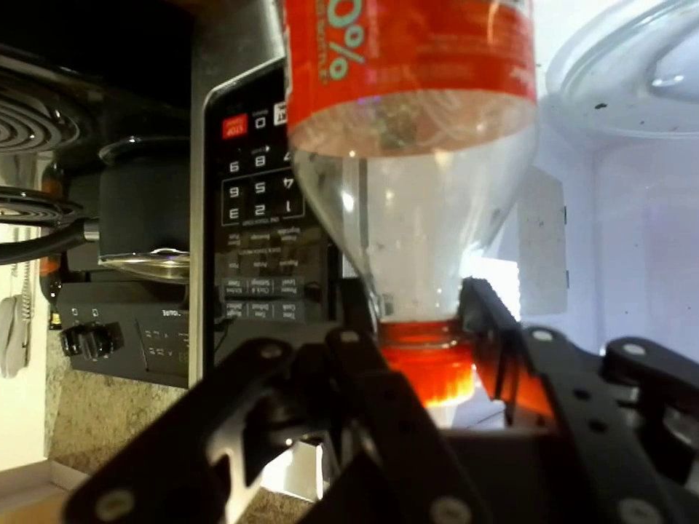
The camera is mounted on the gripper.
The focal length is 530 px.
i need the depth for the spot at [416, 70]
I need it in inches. 5.1 inches
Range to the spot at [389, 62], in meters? 0.129 meters
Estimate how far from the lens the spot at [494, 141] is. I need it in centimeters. 14.0 centimeters
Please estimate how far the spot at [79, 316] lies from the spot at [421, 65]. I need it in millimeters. 1035 millimeters
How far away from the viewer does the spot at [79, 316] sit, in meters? 1.000 meters
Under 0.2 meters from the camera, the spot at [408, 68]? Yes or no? Yes
